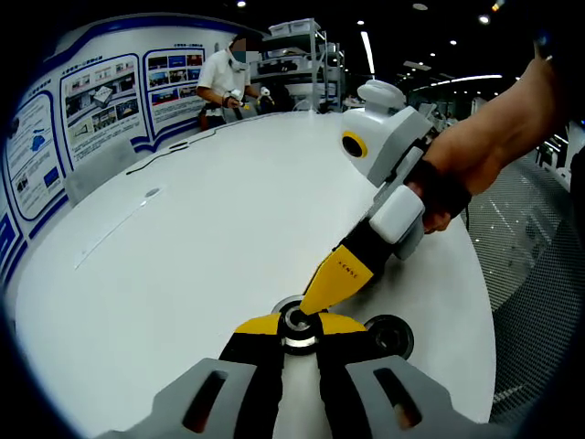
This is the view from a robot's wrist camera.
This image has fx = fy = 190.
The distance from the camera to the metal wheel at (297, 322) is 0.13 m.
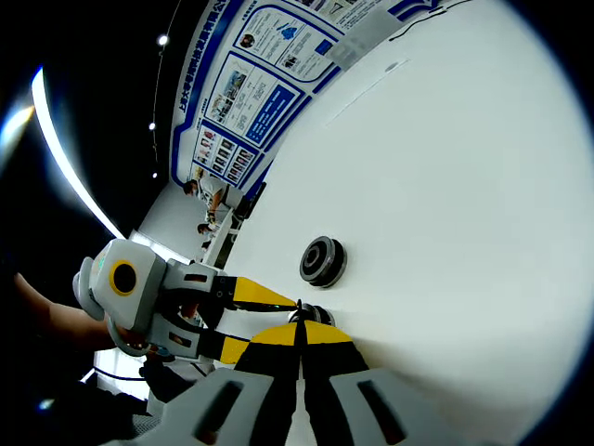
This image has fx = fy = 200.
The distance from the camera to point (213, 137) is 2.69 m.
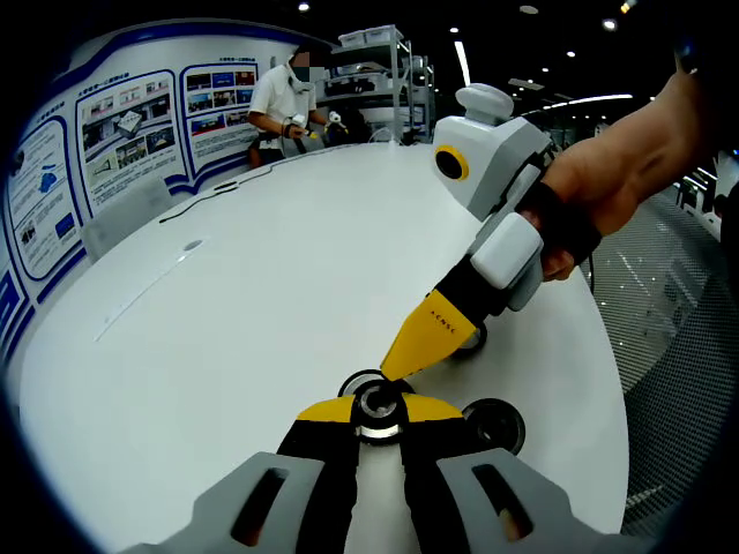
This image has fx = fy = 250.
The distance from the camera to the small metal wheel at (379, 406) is 0.12 m.
